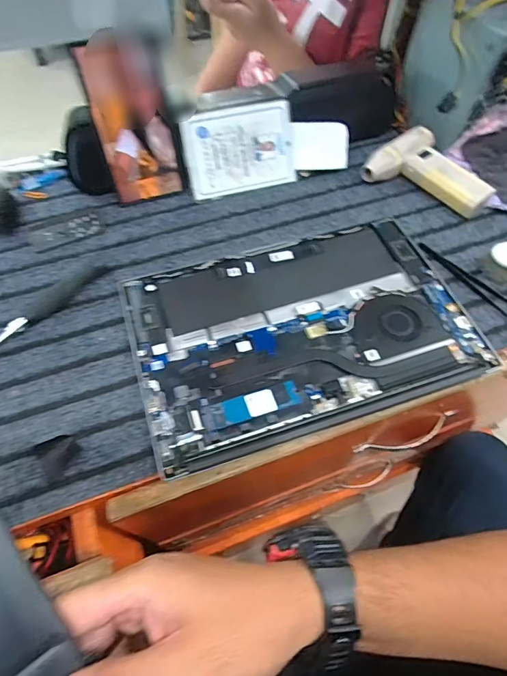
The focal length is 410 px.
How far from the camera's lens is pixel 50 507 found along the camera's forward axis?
1.080 feet

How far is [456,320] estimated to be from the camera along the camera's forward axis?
409mm

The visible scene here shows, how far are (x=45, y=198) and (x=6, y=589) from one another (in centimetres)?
46.2

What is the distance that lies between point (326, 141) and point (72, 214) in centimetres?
32.9

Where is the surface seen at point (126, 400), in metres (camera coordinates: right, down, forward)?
(-0.116, 0.057, 0.377)

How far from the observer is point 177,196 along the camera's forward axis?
0.513m

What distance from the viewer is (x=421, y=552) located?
0.844 feet

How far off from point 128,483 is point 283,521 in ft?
1.494

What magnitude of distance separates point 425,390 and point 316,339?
0.109 metres

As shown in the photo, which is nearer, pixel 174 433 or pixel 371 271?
pixel 174 433

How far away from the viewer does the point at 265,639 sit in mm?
198

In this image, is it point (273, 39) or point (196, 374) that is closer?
point (196, 374)

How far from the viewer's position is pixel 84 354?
39.8cm

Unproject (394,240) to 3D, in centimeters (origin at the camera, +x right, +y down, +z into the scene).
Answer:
(16.0, -11.1, 46.6)

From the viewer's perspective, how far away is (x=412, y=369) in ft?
1.252

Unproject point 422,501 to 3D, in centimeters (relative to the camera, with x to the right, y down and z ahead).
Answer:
(27.5, 26.6, 67.1)

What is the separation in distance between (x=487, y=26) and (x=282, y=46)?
346 mm

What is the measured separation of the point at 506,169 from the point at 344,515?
0.852 metres

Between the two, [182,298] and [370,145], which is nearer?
[182,298]

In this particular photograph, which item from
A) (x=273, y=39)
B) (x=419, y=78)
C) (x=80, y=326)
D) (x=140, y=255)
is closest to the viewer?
(x=80, y=326)

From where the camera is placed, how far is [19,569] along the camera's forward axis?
19.8cm

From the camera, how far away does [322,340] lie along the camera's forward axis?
15.54 inches

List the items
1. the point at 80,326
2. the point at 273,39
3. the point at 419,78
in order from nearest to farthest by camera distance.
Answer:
the point at 80,326
the point at 419,78
the point at 273,39
